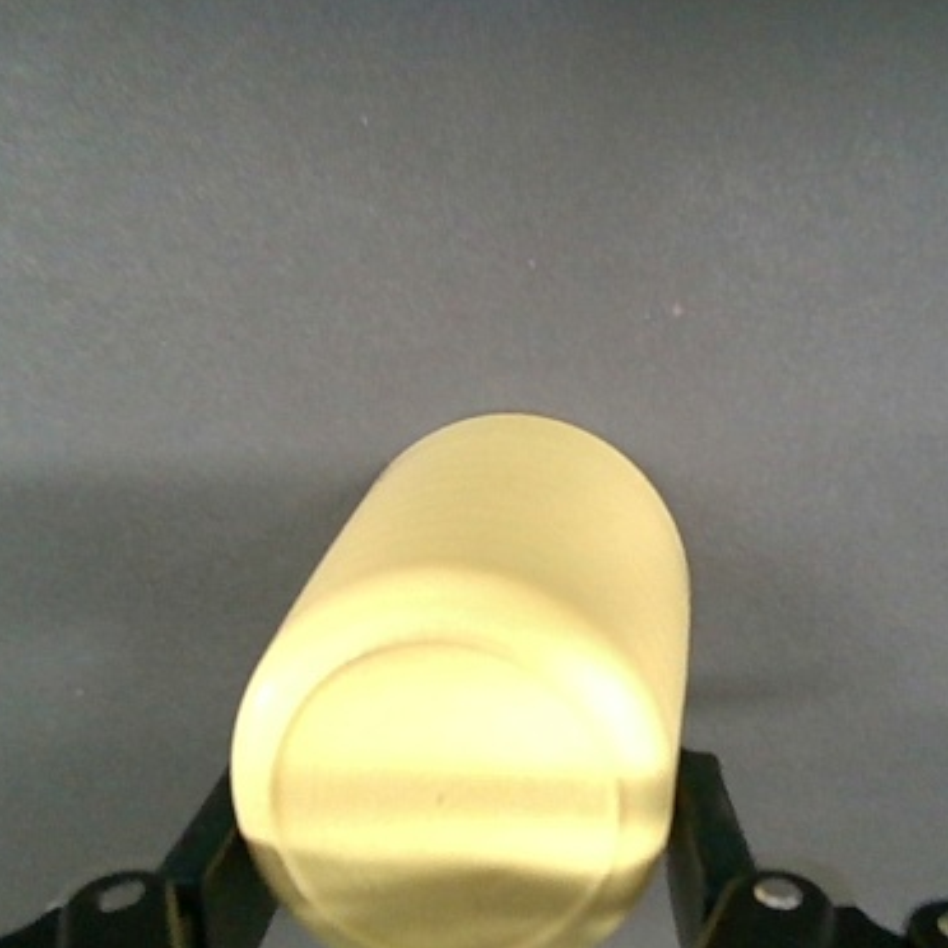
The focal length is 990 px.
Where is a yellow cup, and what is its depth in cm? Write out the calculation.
Position in the image: (457, 730)
Edge pixels: (302, 596), (669, 816)
Size in pixels = sqrt((669 - 302)^2 + (816 - 596)^2) = 428 px
True size ≈ 5.6 cm
Depth = focal length * true size / size in pixels = 990 * 5.6 / 428 = 13.0 cm
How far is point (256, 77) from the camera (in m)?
0.190
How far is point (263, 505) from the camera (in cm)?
20.2
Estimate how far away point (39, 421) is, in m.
0.199
